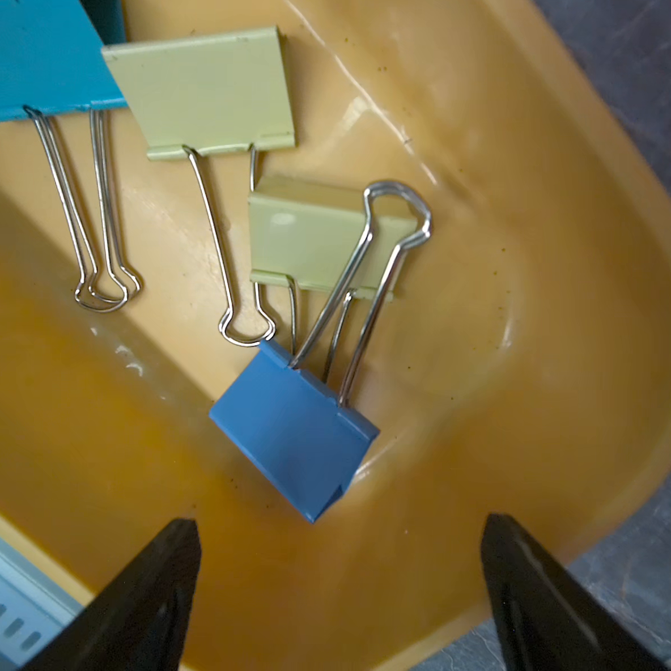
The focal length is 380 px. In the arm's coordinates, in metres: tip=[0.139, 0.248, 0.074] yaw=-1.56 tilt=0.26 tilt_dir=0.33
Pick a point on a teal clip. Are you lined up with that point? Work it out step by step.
Teal clip: at (21, 50)
Where the gripper would land: (345, 475)
Gap right in the picture ≈ -0.101 m
Gap up in the picture ≈ 0.121 m
Picture right, in the arm's axes = (cos(yaw), sin(yaw)) = (cos(-1.56), sin(-1.56)) = (0.011, -1.000)
Picture up, in the arm's axes = (-sin(yaw), cos(yaw)) = (1.000, 0.011)
Move = gap right × picture right + gap up × picture up = -0.101 × (0.011, -1.000) + 0.121 × (1.000, 0.011) = (0.120, 0.102) m
Target = tip + move = (0.139, 0.248) + (0.120, 0.102) = (0.259, 0.350) m
Length of the move = √(0.120² + 0.102²) = 0.157 m
Lined up (within 0.02 m)? 0.157 ≥ 0.02, so no
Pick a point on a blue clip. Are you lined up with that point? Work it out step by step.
Blue clip: at (292, 427)
Where the gripper would land: (345, 475)
Gap right in the picture ≈ -0.018 m
Gap up in the picture ≈ 0.011 m
Picture right, in the arm's axes = (cos(yaw), sin(yaw)) = (cos(-1.56), sin(-1.56)) = (0.011, -1.000)
Picture up, in the arm's axes = (-sin(yaw), cos(yaw)) = (1.000, 0.011)
Move = gap right × picture right + gap up × picture up = -0.018 × (0.011, -1.000) + 0.011 × (1.000, 0.011) = (0.011, 0.018) m
Target = tip + move = (0.139, 0.248) + (0.011, 0.018) = (0.150, 0.266) m
Length of the move = √(0.011² + 0.018²) = 0.021 m
Lined up (within 0.02 m)? 0.021 ≥ 0.02, so no
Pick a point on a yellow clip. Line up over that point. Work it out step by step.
Yellow clip: at (310, 232)
Where the gripper would land: (345, 475)
Gap right in the picture ≈ -0.012 m
Gap up in the picture ≈ 0.071 m
Picture right, in the arm's axes = (cos(yaw), sin(yaw)) = (cos(-1.56), sin(-1.56)) = (0.011, -1.000)
Picture up, in the arm's axes = (-sin(yaw), cos(yaw)) = (1.000, 0.011)
Move = gap right × picture right + gap up × picture up = -0.012 × (0.011, -1.000) + 0.071 × (1.000, 0.011) = (0.071, 0.013) m
Target = tip + move = (0.139, 0.248) + (0.071, 0.013) = (0.210, 0.261) m
Length of the move = √(0.071² + 0.013²) = 0.072 m
Already lined up (within 0.02 m)? 0.072 ≥ 0.02, so no
